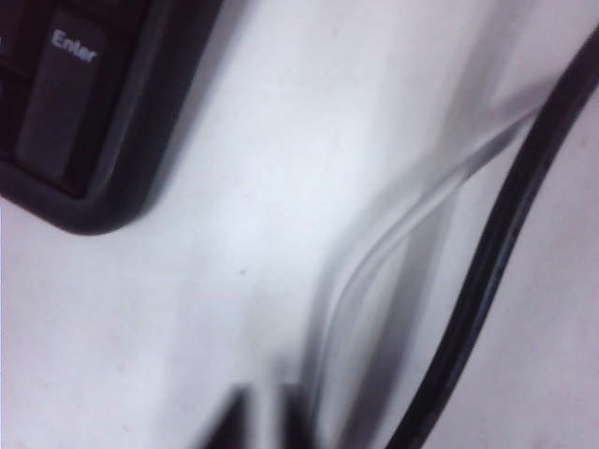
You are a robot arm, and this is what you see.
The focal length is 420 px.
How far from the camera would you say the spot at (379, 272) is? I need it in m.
About 0.107 m.
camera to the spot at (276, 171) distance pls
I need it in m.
About 0.108 m.
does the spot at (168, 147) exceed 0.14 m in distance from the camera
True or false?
False.
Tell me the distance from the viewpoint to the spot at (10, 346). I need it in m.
About 0.123 m.
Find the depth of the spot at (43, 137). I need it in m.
About 0.094 m.
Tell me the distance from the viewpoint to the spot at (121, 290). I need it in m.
About 0.116 m.
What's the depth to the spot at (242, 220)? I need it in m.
About 0.110 m.
